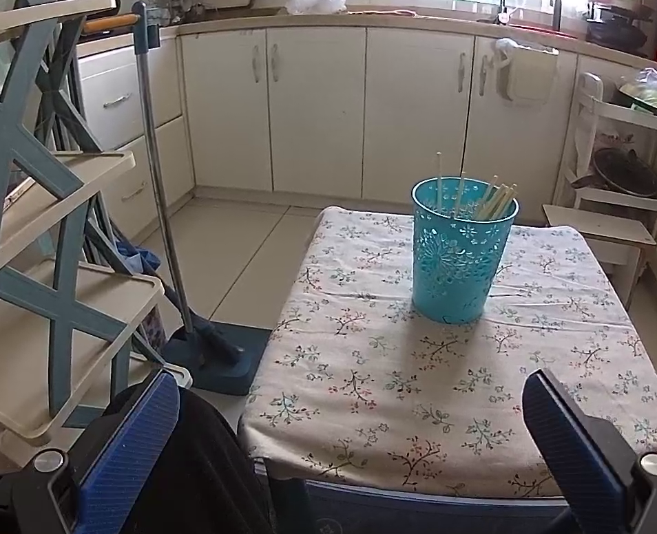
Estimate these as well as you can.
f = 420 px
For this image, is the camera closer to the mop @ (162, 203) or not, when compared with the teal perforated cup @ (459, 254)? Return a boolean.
False

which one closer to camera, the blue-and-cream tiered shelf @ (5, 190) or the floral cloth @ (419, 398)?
The blue-and-cream tiered shelf.

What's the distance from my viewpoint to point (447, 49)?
Approximately 1244 millimeters.

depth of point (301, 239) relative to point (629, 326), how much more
Approximately 1062 millimeters.

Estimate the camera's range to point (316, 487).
Approximately 753 millimeters.

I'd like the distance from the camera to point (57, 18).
Approximately 237 millimeters.

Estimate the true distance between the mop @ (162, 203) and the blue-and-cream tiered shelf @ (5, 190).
Approximately 467 millimeters.

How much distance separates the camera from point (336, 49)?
Approximately 1340 millimeters.

